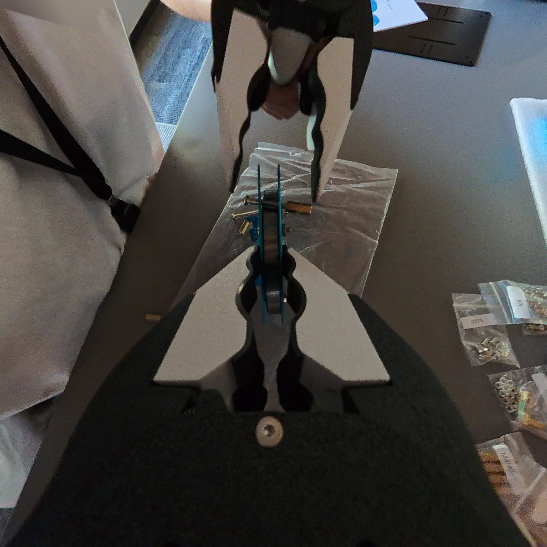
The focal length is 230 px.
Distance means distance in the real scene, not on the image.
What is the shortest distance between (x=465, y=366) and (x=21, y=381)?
0.366 m

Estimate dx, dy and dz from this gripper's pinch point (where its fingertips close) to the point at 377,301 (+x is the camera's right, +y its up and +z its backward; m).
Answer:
(0.102, -0.043, -0.070)

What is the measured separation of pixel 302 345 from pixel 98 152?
0.885ft

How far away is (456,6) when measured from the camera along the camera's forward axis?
0.366 meters

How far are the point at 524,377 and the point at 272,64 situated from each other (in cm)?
32.5

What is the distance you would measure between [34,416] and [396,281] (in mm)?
472

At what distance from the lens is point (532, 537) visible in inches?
6.18

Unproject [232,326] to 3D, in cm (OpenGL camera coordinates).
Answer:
(-1.4, -1.8, -8.1)

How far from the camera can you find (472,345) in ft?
0.664

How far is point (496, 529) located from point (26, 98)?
0.300 metres

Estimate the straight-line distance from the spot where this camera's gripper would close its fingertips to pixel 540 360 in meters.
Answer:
0.248

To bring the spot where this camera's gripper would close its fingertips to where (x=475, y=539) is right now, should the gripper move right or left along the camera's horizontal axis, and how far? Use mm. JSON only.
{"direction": "right", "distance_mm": 33}

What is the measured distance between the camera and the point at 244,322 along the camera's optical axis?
0.082 m

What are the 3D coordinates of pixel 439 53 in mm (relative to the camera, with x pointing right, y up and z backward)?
(239, 318, -332)

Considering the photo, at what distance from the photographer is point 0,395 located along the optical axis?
0.570ft

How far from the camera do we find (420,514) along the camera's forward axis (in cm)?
3.9

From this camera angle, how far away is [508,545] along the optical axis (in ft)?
0.127

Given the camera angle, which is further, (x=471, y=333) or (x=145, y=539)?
(x=471, y=333)

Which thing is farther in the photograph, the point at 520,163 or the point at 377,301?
the point at 520,163

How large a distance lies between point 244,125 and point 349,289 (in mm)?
167

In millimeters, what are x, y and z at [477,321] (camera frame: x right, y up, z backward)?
(185, -44, -208)

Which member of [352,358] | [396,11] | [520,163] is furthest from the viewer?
[396,11]

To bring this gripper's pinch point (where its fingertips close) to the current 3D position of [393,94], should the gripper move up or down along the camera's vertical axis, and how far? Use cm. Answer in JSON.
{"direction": "up", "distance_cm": 22.9}

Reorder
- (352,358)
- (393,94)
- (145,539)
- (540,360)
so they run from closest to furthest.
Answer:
(145,539), (352,358), (540,360), (393,94)

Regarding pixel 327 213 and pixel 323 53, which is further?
pixel 327 213

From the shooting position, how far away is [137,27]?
67.12 inches

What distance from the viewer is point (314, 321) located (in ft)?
0.269
